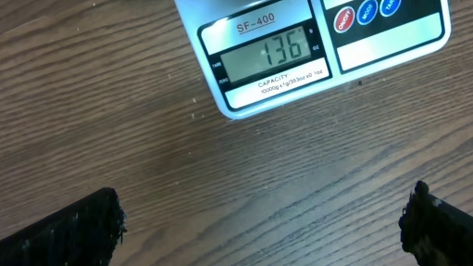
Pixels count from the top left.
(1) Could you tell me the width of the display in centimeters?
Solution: 1.8 centimeters
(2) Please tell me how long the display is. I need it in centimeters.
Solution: 5.2 centimeters
